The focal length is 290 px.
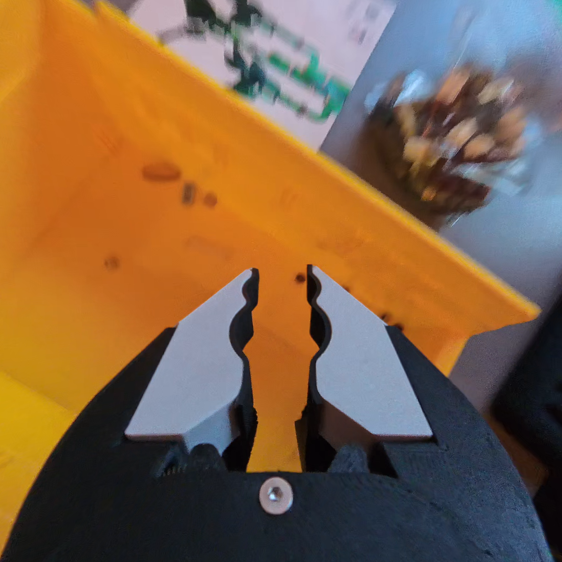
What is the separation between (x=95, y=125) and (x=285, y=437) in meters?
0.25

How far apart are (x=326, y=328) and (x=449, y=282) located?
0.316ft

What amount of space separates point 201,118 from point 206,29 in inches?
5.90

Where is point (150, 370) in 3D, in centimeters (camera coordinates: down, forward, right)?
(2.5, 7.8, -3.6)

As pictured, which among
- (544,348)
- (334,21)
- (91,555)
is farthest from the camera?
(334,21)

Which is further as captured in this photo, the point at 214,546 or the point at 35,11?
the point at 35,11

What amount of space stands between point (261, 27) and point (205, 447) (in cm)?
30.9

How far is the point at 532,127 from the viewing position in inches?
8.21

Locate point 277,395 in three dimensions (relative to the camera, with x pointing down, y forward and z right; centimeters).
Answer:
(8.8, 21.3, -0.3)

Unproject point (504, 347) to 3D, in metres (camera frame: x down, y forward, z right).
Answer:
(0.060, 0.245, 0.195)

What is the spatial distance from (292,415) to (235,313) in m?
0.15

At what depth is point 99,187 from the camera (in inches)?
8.42

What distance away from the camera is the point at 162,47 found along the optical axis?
13.0cm

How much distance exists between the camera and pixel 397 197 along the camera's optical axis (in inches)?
9.79

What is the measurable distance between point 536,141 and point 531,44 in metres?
0.06

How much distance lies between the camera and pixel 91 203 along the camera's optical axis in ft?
0.69

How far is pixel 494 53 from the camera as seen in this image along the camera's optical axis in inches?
7.33

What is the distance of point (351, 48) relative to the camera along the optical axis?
0.850 feet

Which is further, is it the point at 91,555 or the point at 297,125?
the point at 297,125

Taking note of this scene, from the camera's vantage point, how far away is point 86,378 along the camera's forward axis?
0.20 m

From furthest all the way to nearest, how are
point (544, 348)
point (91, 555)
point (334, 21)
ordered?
point (334, 21)
point (544, 348)
point (91, 555)

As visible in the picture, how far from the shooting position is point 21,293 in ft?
0.65
